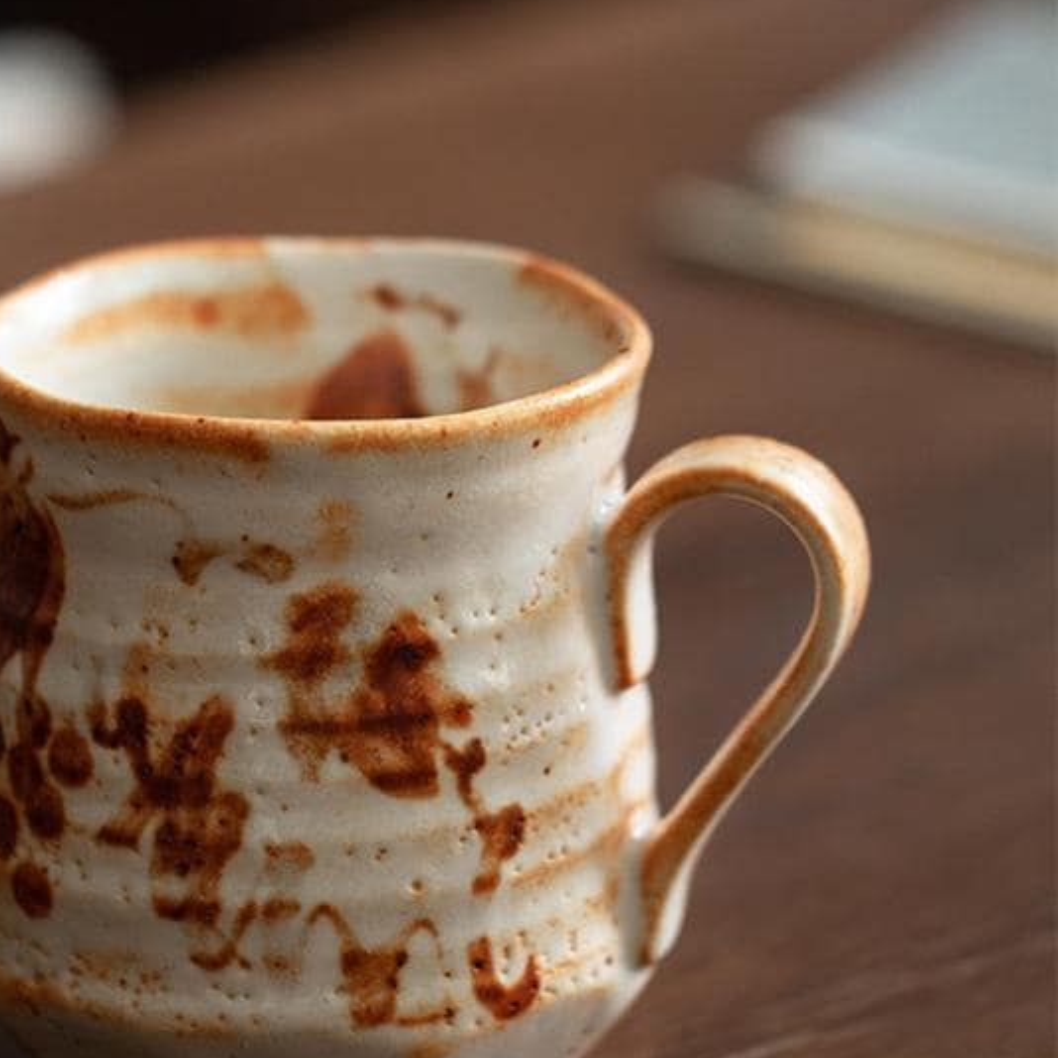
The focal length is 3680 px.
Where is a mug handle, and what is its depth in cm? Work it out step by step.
Pixel: (793, 680)
Endpoints: (658, 957), (765, 442)
Size in pixels = √((765 − 658)² + (957 − 442)²) = 526 px
True size ≈ 6.3 cm
Depth = focal length × true size / size in pixels = 3680 × 6.3 / 526 = 44.1 cm
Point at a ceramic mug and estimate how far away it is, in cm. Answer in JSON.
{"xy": [337, 674], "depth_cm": 43.0}
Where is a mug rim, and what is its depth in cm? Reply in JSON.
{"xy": [317, 430], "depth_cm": 42.0}
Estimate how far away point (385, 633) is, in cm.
43.0
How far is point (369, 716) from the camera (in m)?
0.431
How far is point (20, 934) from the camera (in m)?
0.450
